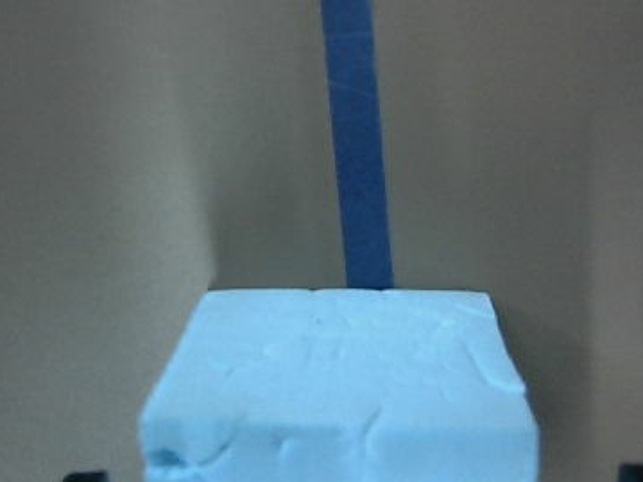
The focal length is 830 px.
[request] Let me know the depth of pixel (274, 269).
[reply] I'd say 18.2 centimeters.
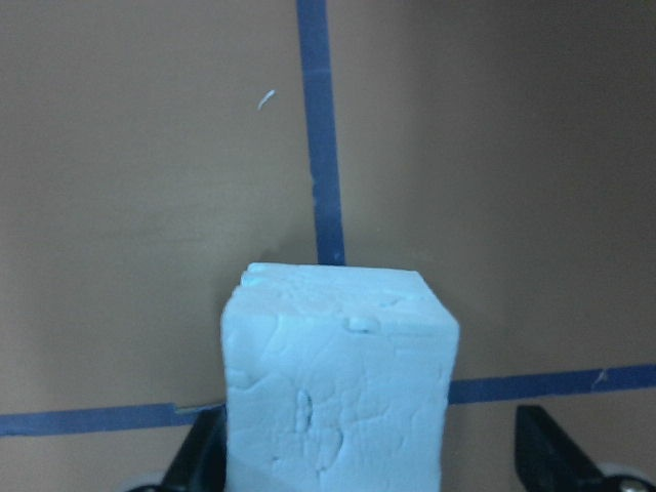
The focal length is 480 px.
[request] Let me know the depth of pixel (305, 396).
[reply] I'd say 11.9 centimeters.
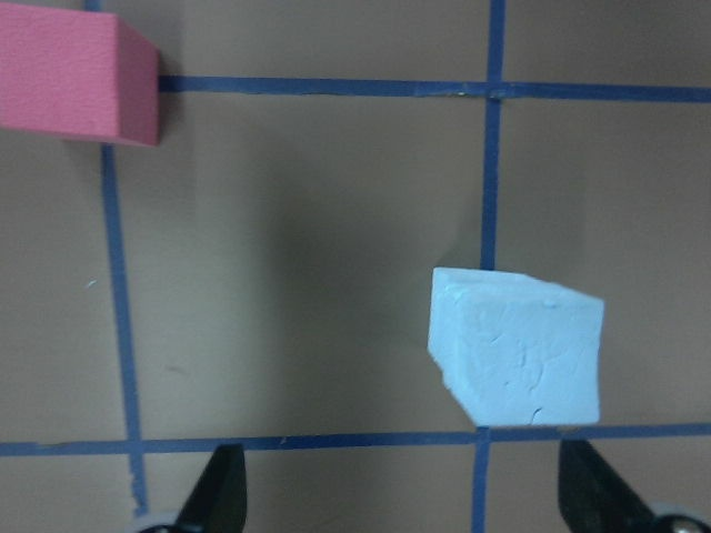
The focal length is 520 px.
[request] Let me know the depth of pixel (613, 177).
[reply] I'd say 34.3 centimeters.
